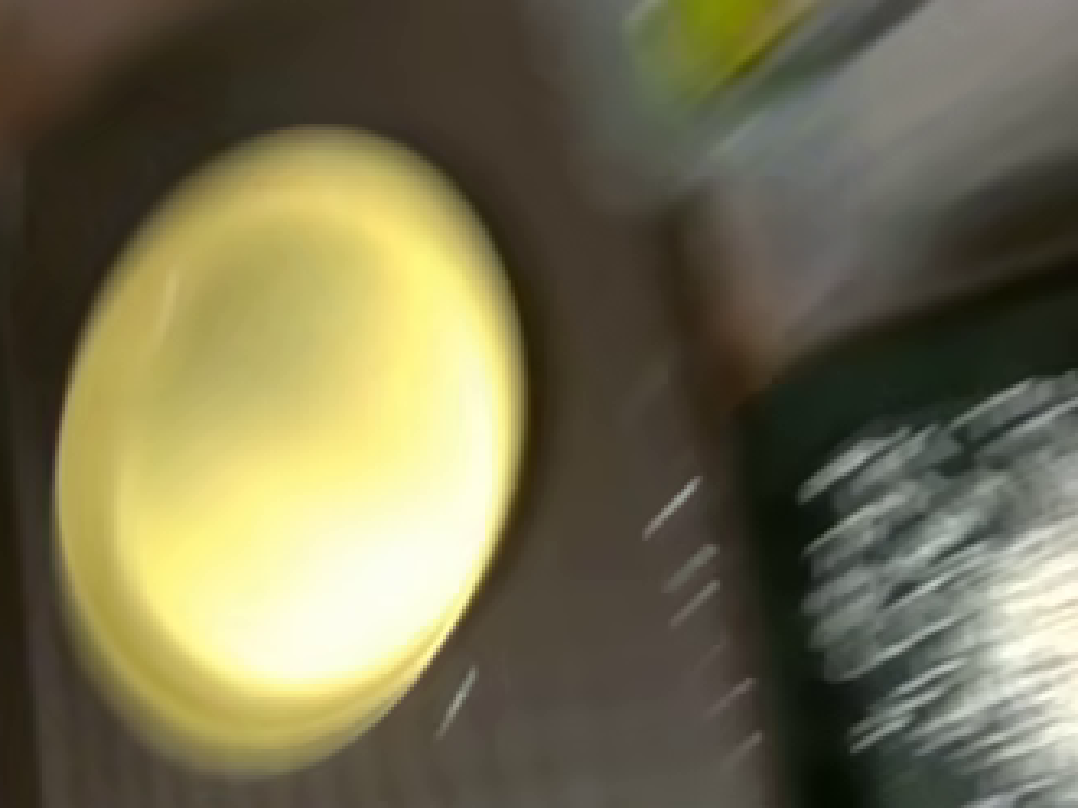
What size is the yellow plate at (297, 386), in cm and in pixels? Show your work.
Real size ~ 21.0 cm
Edges: (225, 767), (352, 131)
Size in pixels = sqrt((352 - 225)**2 + (767 - 131)**2) = 649 px
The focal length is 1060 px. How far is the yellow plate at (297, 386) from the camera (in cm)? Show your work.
Depth = focal length * real size / size in pixels = 1060 * 21.0 / 649 = 34.3 cm
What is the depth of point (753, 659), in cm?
25.9
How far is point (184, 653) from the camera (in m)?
0.363
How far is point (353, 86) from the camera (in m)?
0.340
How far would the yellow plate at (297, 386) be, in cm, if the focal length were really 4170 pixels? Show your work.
Depth = focal length * real size / size in pixels = 4170 * 21.0 / 649 = 134.9 cm
